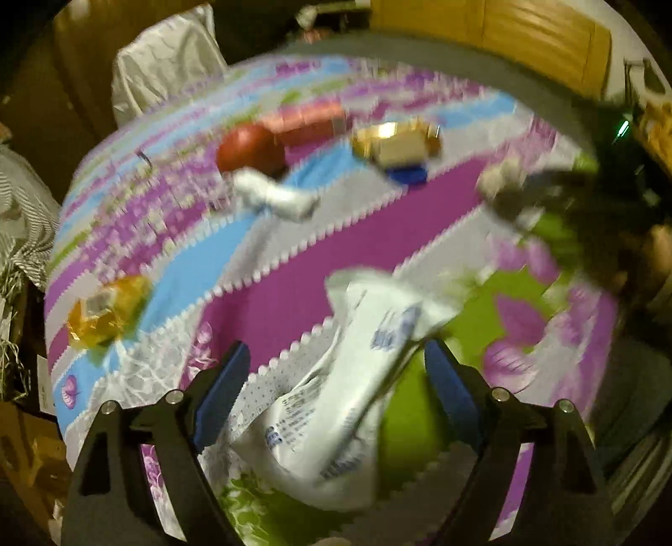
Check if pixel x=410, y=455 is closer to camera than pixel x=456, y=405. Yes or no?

No.

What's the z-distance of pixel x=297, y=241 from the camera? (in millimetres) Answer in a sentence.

Looking through the camera, pixel x=297, y=241 is about 193 millimeters away.

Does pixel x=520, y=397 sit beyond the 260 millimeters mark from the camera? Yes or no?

No.

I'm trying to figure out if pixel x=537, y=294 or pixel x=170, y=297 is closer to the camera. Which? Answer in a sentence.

Of pixel x=537, y=294 and pixel x=170, y=297, the one in front from the camera's view is pixel x=537, y=294.

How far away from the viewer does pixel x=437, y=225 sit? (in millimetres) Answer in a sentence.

From where the picture was taken, pixel x=437, y=225 is about 192 millimeters away.

